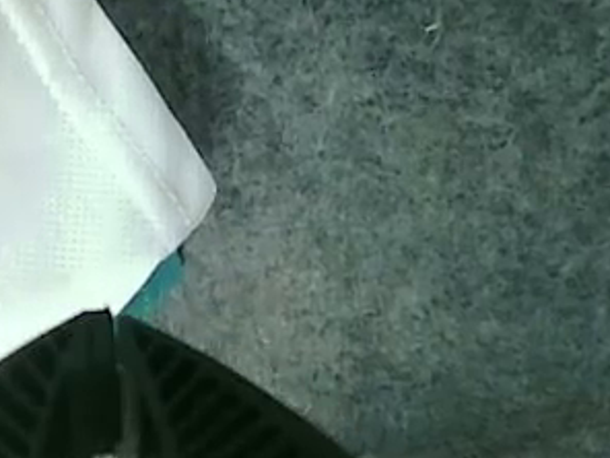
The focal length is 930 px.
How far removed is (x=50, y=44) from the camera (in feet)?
0.552

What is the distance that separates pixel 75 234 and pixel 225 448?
3.37 inches

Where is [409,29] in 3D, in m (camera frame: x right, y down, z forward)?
(0.024, -0.046, 0.218)

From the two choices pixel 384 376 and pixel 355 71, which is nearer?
pixel 355 71

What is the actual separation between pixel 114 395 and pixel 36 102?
0.233 feet

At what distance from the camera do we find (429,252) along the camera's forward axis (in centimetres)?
23.5

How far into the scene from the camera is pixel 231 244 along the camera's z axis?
22.8cm

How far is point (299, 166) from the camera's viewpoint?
0.225m

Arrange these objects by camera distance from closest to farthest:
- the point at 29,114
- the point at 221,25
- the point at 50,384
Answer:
the point at 50,384 < the point at 29,114 < the point at 221,25

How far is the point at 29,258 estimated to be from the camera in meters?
0.176

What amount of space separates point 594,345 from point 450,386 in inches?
1.45

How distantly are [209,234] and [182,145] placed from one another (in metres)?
0.045

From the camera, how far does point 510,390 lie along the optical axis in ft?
0.819

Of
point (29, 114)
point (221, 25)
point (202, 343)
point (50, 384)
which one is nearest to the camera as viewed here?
point (50, 384)

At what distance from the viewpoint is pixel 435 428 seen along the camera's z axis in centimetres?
25.1

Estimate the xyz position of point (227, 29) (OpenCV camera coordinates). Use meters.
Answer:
(-0.018, -0.046, 0.212)

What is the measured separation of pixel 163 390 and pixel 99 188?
0.238 ft

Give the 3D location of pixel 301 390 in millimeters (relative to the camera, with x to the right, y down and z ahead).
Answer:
(-1, 41, 243)

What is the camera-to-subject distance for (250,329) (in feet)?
0.774

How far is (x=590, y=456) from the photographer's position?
0.848ft

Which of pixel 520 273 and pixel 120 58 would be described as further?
pixel 520 273

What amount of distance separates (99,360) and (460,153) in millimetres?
130

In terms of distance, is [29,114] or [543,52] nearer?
[29,114]
